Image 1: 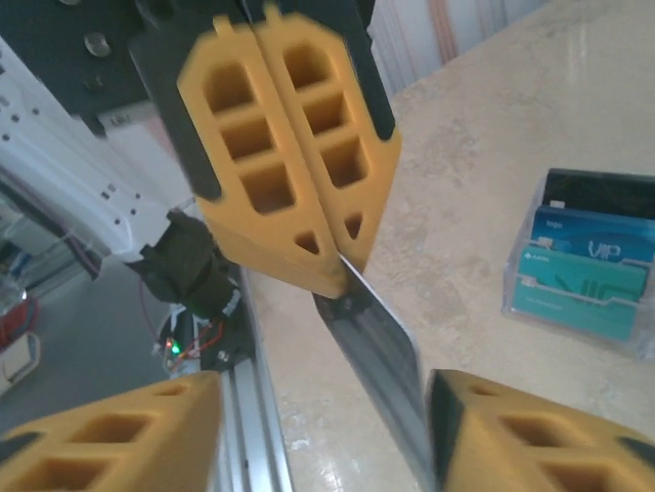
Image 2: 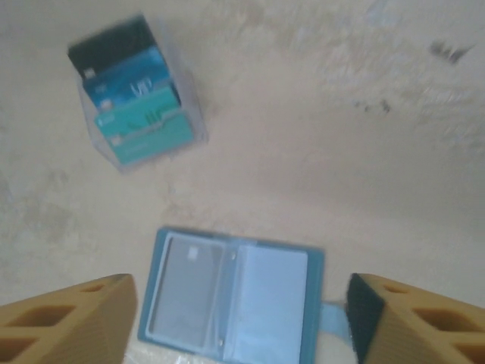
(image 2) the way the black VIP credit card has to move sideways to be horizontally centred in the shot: right.
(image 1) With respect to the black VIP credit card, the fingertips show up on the left side of the frame.
